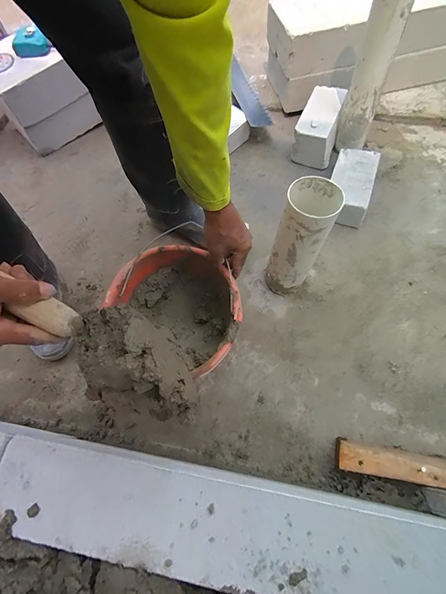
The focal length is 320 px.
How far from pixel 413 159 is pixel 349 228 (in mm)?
334

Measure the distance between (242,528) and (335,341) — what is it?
41.8cm

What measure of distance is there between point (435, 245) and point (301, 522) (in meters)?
0.70

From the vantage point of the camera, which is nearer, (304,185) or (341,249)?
(304,185)

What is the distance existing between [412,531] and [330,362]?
33.7 cm

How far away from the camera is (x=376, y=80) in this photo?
728 mm

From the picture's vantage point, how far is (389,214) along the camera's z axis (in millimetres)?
817

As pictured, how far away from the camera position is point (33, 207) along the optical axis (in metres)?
0.86

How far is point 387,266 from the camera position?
0.75 meters

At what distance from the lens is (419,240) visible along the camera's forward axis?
77.1cm

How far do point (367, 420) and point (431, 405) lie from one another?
0.413 feet

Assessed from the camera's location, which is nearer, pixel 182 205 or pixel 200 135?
pixel 200 135

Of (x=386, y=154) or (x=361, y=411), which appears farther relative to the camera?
(x=386, y=154)

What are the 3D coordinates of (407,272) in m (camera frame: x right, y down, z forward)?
(0.426, -0.057, 0.742)

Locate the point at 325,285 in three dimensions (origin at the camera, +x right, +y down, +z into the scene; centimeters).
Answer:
(23.4, -2.7, 73.0)

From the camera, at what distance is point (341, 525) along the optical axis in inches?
13.49

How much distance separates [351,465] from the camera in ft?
1.78

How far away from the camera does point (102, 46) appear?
416 mm

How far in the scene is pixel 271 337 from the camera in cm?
68.2

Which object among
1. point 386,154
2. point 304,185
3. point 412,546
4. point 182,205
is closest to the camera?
point 412,546

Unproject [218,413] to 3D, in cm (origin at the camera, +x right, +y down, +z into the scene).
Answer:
(-0.9, 22.3, 61.6)

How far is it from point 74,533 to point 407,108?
126.3cm

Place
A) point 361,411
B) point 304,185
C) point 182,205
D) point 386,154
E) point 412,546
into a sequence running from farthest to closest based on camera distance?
point 386,154
point 182,205
point 361,411
point 304,185
point 412,546
